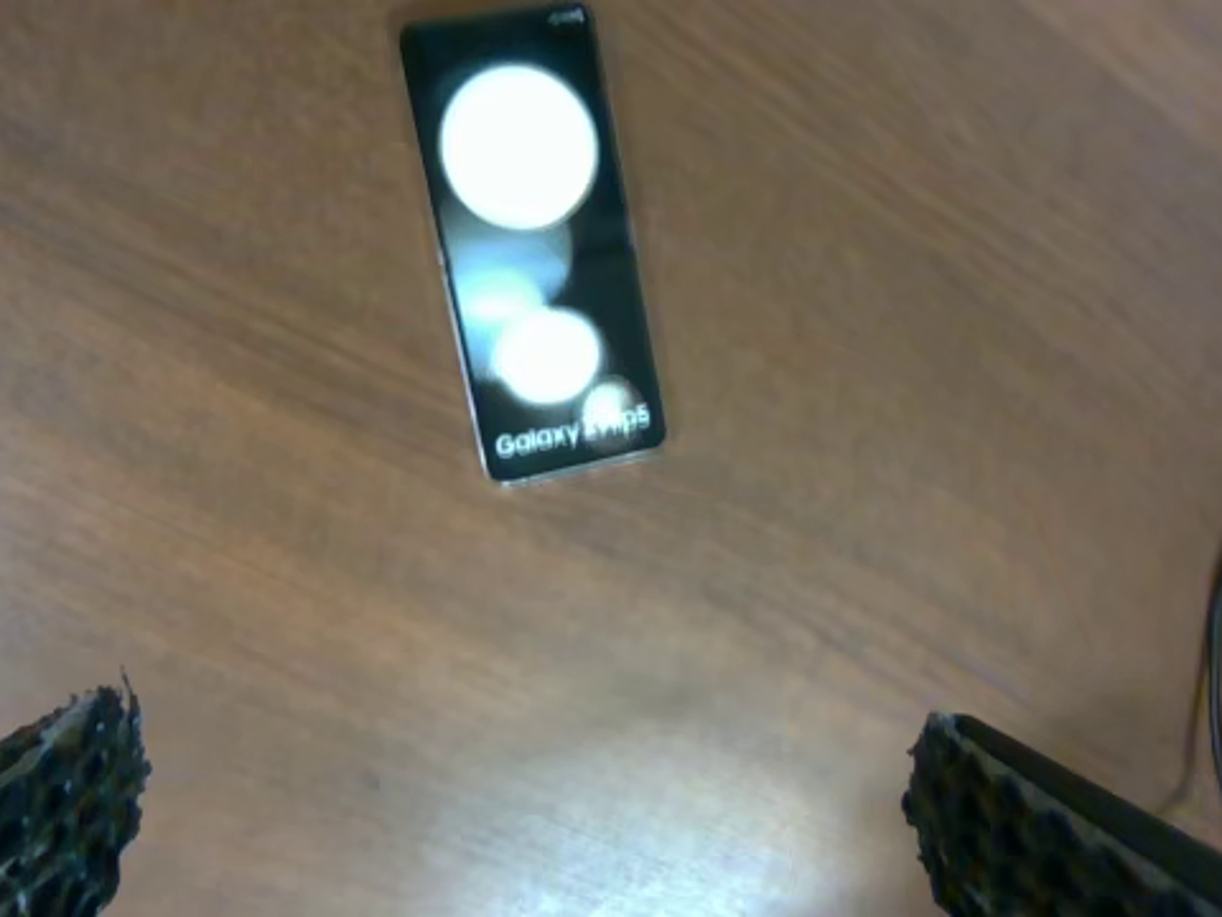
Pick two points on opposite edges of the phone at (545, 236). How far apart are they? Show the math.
Actual size ≈ 7.0 cm
Endpoints: (442, 256), (627, 221)
Apparent size = √((627 − 442)² + (256 − 221)²) = 188 px
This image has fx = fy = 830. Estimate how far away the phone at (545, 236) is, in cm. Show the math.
Depth = focal length × actual size / apparent size = 830 × 7.0 / 188 = 30.9 cm
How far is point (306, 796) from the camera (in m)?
0.315
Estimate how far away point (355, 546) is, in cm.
30.8
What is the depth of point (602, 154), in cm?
30.2
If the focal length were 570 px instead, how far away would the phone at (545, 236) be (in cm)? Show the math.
Depth = focal length × actual size / apparent size = 570 × 7.0 / 188 = 21.2 cm
